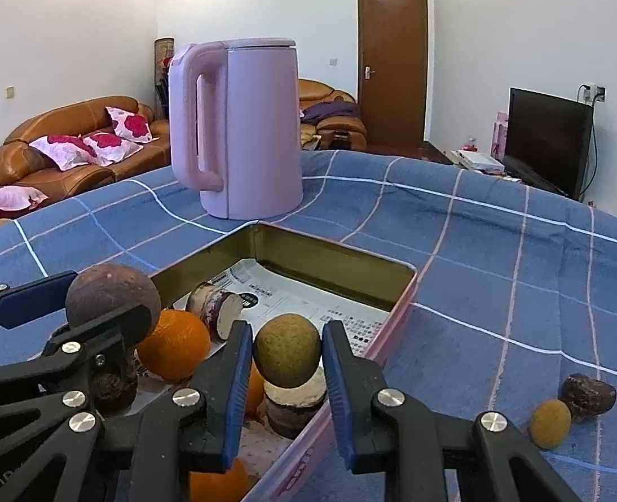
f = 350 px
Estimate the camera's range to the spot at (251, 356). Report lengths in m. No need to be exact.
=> 0.11 meters or so.
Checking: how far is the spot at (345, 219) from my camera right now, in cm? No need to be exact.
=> Looks like 40 centimeters.
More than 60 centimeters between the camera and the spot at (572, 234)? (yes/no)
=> No
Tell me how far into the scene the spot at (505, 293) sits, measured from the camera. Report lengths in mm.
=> Its depth is about 276 millimeters.
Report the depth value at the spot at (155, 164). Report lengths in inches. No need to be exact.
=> 95 inches from the camera.
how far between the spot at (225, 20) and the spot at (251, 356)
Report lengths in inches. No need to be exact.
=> I'd say 179 inches.
